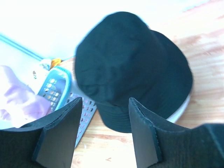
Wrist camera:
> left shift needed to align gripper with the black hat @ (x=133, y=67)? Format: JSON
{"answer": false}
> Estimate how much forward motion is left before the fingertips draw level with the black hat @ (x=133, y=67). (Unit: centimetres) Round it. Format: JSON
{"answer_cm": 7}
